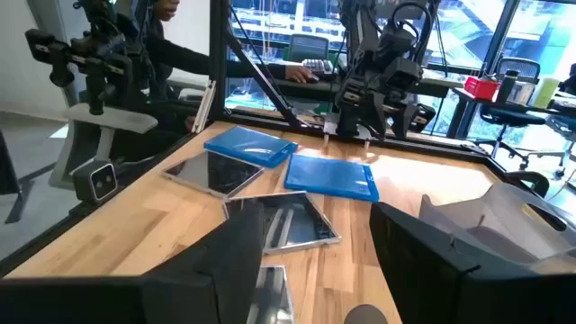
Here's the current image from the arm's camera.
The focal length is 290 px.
How much up or down, in gripper terms, separates the jaws' aim from the dark case at column 283, row 220? [centimetres] Tell me briefly.

Looks like 17.4 cm down.

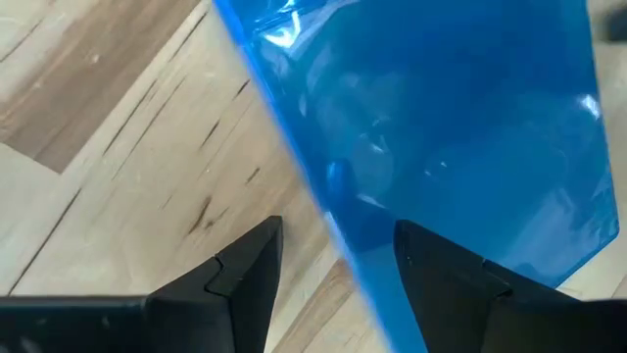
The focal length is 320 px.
How much up or down, in gripper terms, separates the jaws' aim from the case at column 441, row 118? [centimetres] Tell me briefly.

Looks like 3.6 cm up.

